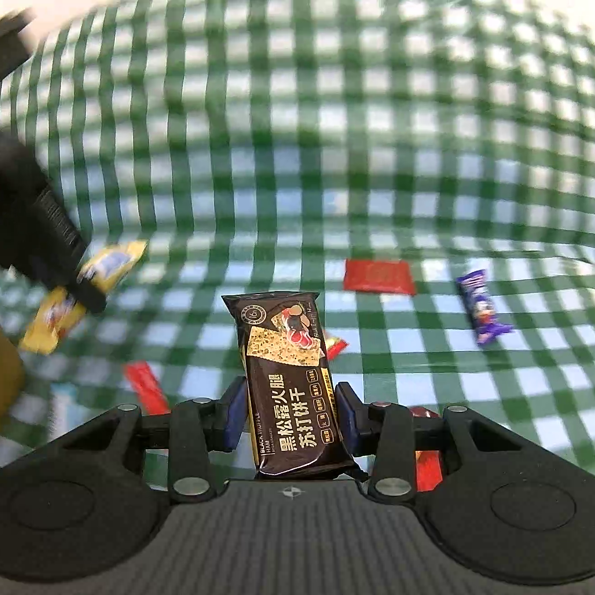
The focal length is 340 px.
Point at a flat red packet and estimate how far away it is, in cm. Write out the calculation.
Pixel: (378, 277)
Edges: (344, 273), (412, 278)
Span in pixels = sqrt((412 - 344)^2 + (278 - 273)^2) = 68 px
True span: about 8.0 cm
Depth = focal length * true span / span in pixels = 340 * 8.0 / 68 = 40.0 cm
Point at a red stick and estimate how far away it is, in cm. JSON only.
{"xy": [144, 383], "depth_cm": 27.3}
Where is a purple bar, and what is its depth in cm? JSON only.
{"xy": [482, 306], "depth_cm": 32.1}
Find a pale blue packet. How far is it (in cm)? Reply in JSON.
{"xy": [63, 402], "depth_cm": 25.7}
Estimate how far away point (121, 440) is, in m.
0.07
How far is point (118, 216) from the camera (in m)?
0.45
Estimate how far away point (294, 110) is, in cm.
37.7
